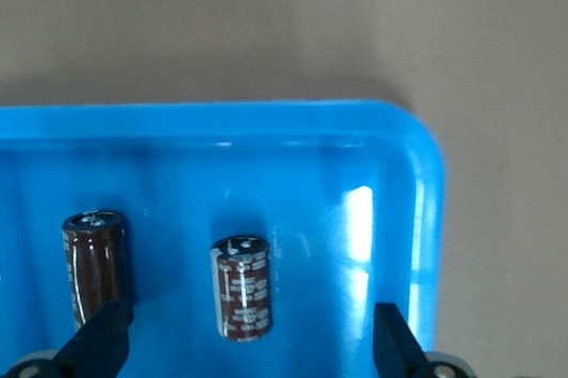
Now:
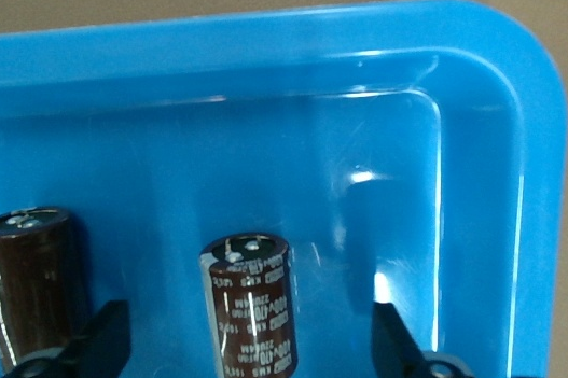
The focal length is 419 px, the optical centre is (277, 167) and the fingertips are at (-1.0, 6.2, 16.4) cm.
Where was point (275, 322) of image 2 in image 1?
[258, 295]
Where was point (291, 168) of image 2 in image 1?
[275, 193]
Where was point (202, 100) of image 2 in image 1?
[215, 144]
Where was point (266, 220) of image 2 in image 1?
[256, 226]
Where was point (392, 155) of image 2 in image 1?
[344, 188]
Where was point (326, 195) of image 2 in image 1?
[298, 212]
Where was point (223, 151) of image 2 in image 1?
[229, 179]
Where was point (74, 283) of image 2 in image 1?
[123, 263]
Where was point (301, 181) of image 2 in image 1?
[281, 201]
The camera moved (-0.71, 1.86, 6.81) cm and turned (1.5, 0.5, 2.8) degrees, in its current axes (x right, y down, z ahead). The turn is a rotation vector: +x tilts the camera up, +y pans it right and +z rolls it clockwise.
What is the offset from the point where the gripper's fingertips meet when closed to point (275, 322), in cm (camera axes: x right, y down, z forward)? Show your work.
In image 1: (258, 295)
Lens distortion: small
Without the rotation = (258, 295) rotated by (-1.5, -0.5, -2.8) degrees = (261, 308)
Shift in x = 261 - 275 = -14 px
Pixels from centre = 261 - 277 = -16 px
Depth = (focal length * move right - pixels from centre * move ahead) / shift = (419 * (-0.71) - (-16) * 6.81) / (-14) = (-297.49 - (-108.96)) / (-14) = -188.53 / (-14) = 13.5 cm
Right of the camera = (x - centre x) * depth / focal length = (275 - 277) * 13.5 / 419 = -0.1 cm
Down from the camera = (y - centre y) * depth / focal length = (322 - 167) * 13.5 / 419 = 5.0 cm
Offset = (right, down, depth) - fingertips = (-0.1, 5.0, 13.5) - (-1.0, 6.2, 16.4) = (0.9, -1.2, -2.9) cm
Between the fingers? maybe
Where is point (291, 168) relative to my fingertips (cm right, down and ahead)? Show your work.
In image 1: (275, 193)
Lens distortion: small
Without the rotation = (275, 193) rotated by (-1.5, -0.5, -2.8) degrees = (273, 204)
Shift in y = 204 - 168 = 36 px
Pixels from centre = 204 - 167 = 37 px
Depth = (focal length * move down - pixels from centre * move ahead) / shift = (419 * 1.86 - 37 * 6.81) / 36 = (779.34 - 251.97) / 36 = 527.37 / 36 = 14.6 cm
Right of the camera = (x - centre x) * depth / focal length = (291 - 277) * 14.6 / 419 = 0.5 cm
Down from the camera = (y - centre y) * depth / focal length = (168 - 167) * 14.6 / 419 = 0.0 cm
Offset = (right, down, depth) - fingertips = (0.5, 0.0, 14.6) - (-1.0, 6.2, 16.4) = (1.5, -6.2, -1.8) cm
Between the fingers? no
